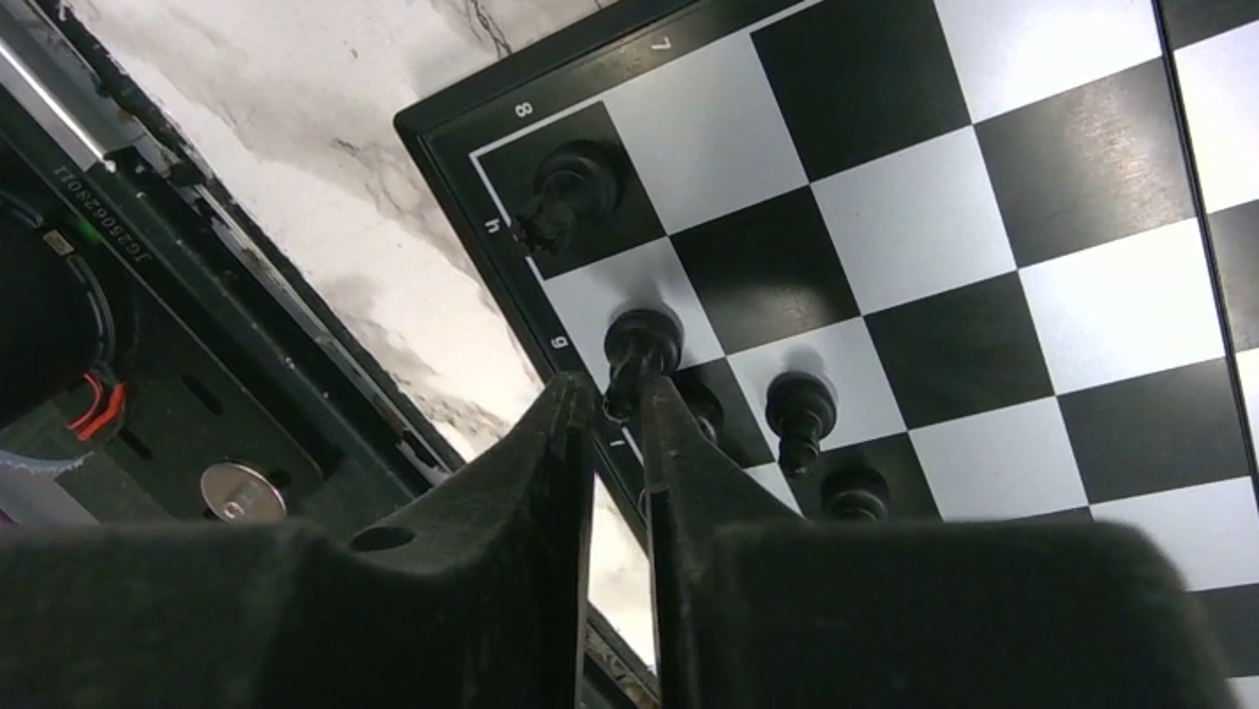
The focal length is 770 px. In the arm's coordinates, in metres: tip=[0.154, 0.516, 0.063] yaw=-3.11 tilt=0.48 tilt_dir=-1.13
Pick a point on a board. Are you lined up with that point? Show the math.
Board: at (995, 131)
Where the gripper would land: (643, 330)
Error right in the image ~ 0.066 m
Error up in the image ~ 0.046 m
Image right, in the arm's axes = (cos(yaw), sin(yaw)) = (cos(-3.11), sin(-3.11)) = (-1.000, -0.032)
Image up, in the arm's axes = (-sin(yaw), cos(yaw)) = (0.032, -1.000)
Move = error right * image right + error up * image up = 0.066 * (-1.000, -0.032) + 0.046 * (0.032, -1.000) = (-0.065, -0.048) m
New position = tip + move = (0.154, 0.516) + (-0.065, -0.048) = (0.089, 0.468) m
Distance to move = sqrt((-0.065)**2 + (-0.048)**2) = 0.081 m
Lined up (within 0.02 m)? 0.081 >= 0.02, so no
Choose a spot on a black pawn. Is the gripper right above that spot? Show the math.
Black pawn: at (797, 399)
Where the gripper would land: (643, 330)
Error right in the image ~ 0.035 m
Error up in the image ~ -0.014 m
Image right, in the arm's axes = (cos(yaw), sin(yaw)) = (cos(-3.11), sin(-3.11)) = (-1.000, -0.032)
Image up, in the arm's axes = (-sin(yaw), cos(yaw)) = (0.032, -1.000)
Move = error right * image right + error up * image up = 0.035 * (-1.000, -0.032) + (-0.014) * (0.032, -1.000) = (-0.035, 0.013) m
New position = tip + move = (0.154, 0.516) + (-0.035, 0.013) = (0.119, 0.529) m
Distance to move = sqrt((-0.035)**2 + 0.013**2) = 0.037 m
Lined up (within 0.02 m)? 0.037 >= 0.02, so no
